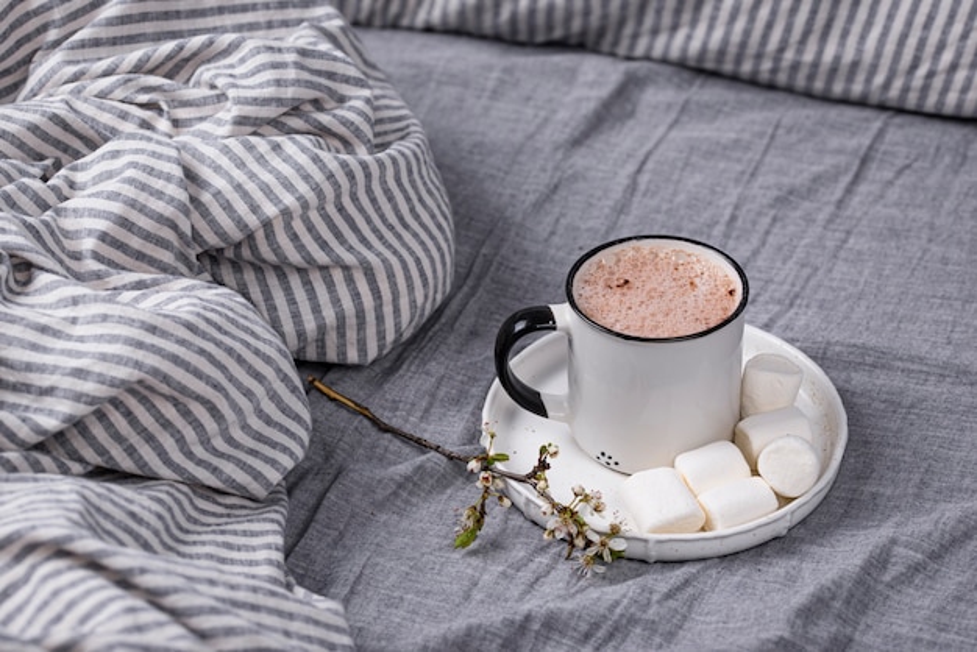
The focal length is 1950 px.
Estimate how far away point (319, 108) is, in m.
1.05
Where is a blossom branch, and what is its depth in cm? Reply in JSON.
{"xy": [492, 485], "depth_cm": 91.7}
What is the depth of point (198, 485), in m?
0.90
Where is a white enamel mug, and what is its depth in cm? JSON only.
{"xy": [635, 373], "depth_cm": 88.9}
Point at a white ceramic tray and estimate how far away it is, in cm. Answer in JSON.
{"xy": [607, 482], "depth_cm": 92.8}
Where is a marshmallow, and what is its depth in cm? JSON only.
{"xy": [737, 503], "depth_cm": 88.5}
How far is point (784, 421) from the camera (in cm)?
92.2
